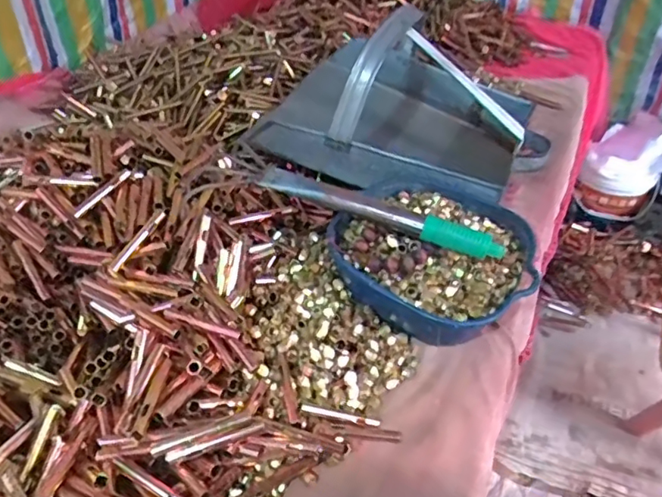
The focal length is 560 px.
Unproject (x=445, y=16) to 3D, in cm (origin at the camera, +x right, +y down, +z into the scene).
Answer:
(26.2, -52.8, 128.7)

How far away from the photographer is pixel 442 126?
3.231 ft

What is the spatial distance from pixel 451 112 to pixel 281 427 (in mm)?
677

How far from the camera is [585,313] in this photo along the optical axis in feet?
4.338

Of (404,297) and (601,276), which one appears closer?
(404,297)

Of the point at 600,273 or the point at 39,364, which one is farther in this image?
the point at 600,273

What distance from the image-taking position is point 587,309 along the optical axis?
1.332m

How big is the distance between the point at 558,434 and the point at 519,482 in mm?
134

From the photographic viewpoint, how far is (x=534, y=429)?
105.7 centimetres

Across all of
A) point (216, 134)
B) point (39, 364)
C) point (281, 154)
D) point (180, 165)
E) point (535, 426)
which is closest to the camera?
point (39, 364)

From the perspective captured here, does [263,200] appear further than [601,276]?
No

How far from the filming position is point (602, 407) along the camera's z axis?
1.099 metres

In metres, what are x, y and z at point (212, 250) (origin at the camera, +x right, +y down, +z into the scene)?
(-0.134, 0.003, 0.631)

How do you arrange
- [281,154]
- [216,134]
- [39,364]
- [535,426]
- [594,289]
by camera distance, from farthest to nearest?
[594,289]
[535,426]
[216,134]
[281,154]
[39,364]

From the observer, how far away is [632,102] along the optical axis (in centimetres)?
168.6

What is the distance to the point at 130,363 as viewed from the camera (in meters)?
0.504

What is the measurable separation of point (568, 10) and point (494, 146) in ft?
2.571

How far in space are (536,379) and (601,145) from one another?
2.582 feet

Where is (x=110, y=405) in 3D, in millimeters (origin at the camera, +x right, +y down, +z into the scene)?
(-199, 142, 498)

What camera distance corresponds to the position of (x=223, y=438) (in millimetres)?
463

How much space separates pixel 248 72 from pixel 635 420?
0.962 m

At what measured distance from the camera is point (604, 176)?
4.882ft

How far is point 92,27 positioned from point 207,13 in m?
0.383
